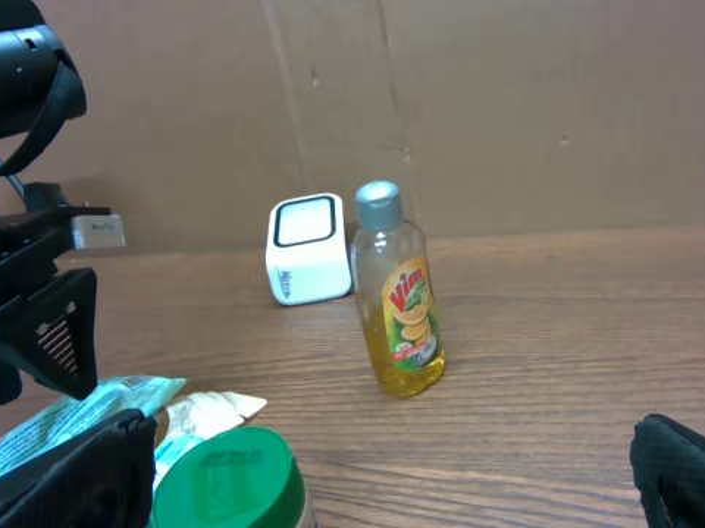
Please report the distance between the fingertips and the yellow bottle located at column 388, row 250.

Looks like 0.239 meters.

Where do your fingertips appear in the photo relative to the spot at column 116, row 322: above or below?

The fingertips appear below the spot at column 116, row 322 in the photo.

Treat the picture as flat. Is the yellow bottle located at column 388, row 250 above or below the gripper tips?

In the picture, the yellow bottle located at column 388, row 250 is above the gripper tips.

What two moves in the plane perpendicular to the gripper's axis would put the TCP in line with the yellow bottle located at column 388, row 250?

Move 0.013 meters left and 0.058 meters down.

